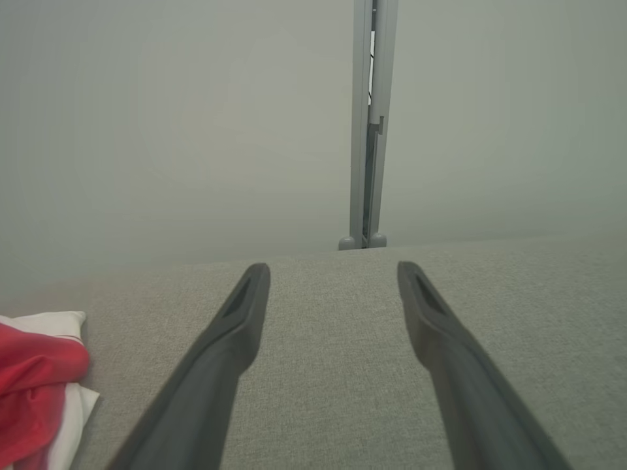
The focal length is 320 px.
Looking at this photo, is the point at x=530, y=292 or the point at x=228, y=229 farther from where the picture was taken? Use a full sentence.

When the point at x=530, y=292 and the point at x=228, y=229 are compared by camera distance, the farther is the point at x=228, y=229.

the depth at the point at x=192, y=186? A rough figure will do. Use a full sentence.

The distance from the camera to the point at x=192, y=186 is 667 mm.

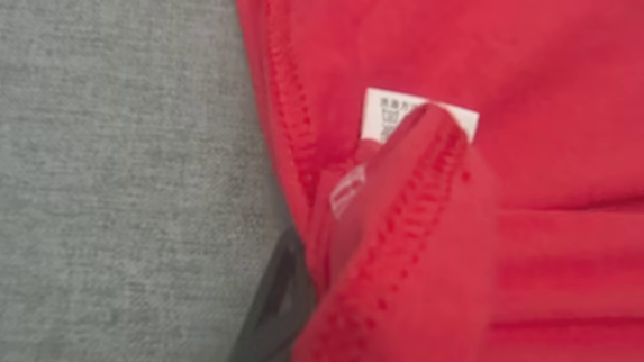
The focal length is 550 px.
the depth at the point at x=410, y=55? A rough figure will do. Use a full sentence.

The distance from the camera to the point at x=410, y=55 is 136 mm.

